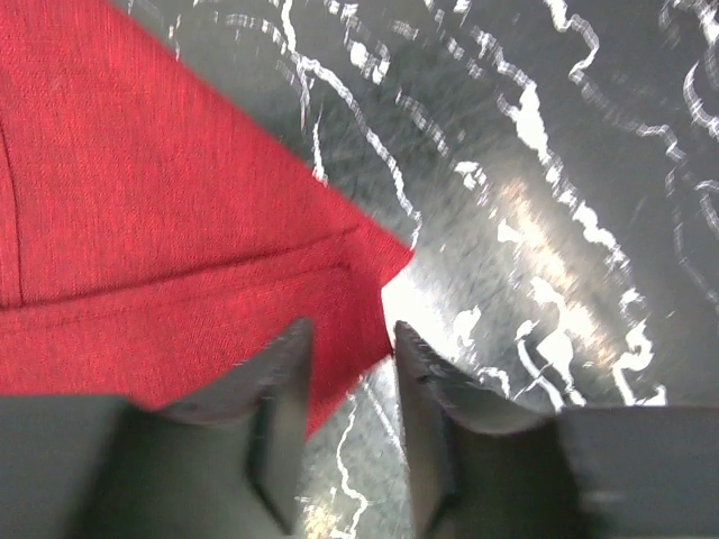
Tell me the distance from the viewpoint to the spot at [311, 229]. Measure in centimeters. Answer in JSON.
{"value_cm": 17.4}
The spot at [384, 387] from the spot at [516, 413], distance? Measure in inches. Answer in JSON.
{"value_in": 5.3}
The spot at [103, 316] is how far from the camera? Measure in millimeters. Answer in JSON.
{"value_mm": 178}
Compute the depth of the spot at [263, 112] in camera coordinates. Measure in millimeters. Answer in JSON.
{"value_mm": 190}
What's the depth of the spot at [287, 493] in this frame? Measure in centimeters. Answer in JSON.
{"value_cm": 9.7}
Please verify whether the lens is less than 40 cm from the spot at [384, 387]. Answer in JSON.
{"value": true}
